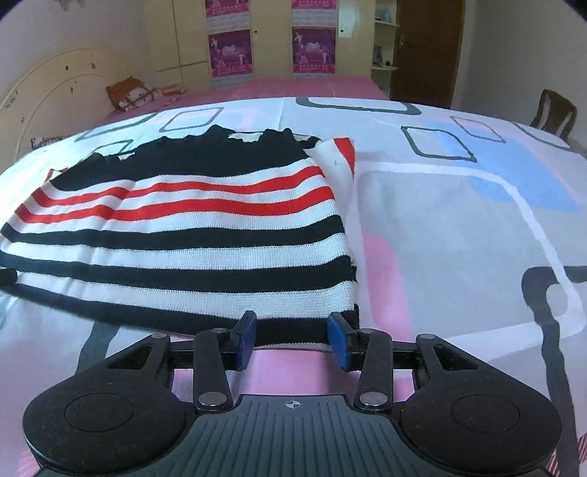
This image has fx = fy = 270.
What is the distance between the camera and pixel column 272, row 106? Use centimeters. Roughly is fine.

Close to 44 centimeters.

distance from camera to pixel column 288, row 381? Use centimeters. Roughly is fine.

I'd say 13 centimeters.

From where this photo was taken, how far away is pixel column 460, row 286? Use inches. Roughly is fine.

Around 7 inches.

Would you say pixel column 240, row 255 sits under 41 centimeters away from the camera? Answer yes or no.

yes

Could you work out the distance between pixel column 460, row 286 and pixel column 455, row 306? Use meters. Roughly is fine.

Around 0.02 meters, point to point.

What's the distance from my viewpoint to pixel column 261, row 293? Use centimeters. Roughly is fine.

Around 17 centimeters.

